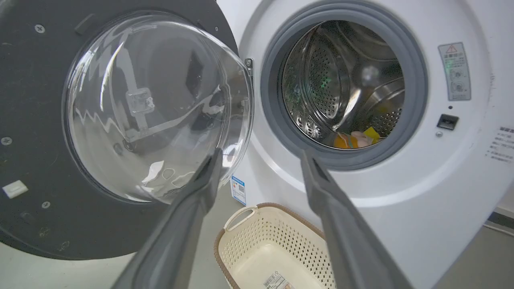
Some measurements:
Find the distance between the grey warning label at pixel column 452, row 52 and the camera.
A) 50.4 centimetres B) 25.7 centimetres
B) 25.7 centimetres
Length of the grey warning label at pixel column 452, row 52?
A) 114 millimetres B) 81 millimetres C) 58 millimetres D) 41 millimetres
B) 81 millimetres
